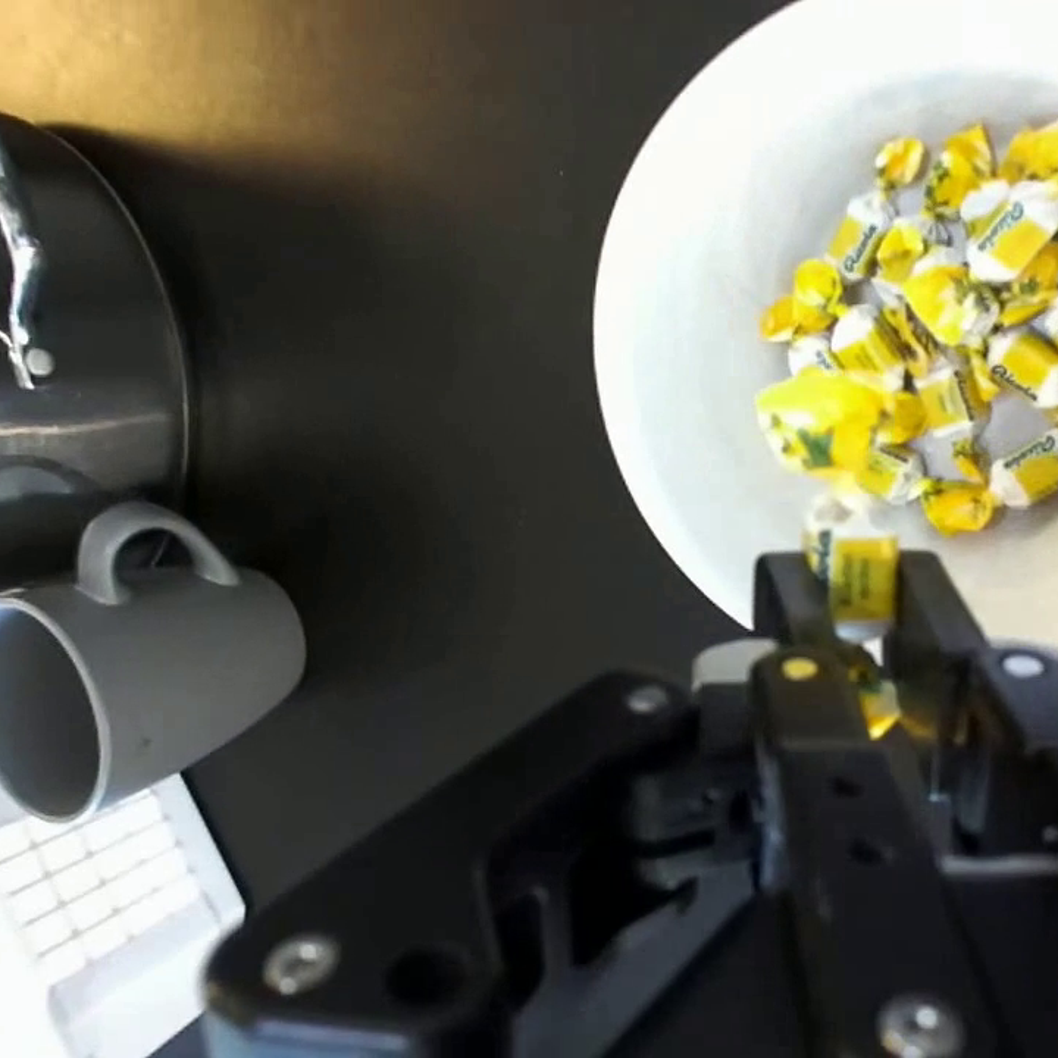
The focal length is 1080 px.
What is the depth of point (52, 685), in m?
0.433
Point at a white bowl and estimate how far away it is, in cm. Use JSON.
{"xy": [850, 75], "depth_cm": 25.7}
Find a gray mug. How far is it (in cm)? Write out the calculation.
Location: (124, 666)
Opposite edges: (61, 584), (197, 760)
Size in the image = sqrt((197 - 61)^2 + (760 - 584)^2) = 222 px
Real size: about 8.4 cm
Depth = focal length * real size / size in the image = 1080 * 8.4 / 222 = 40.9 cm
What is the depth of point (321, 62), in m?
0.409
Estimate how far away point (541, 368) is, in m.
0.389
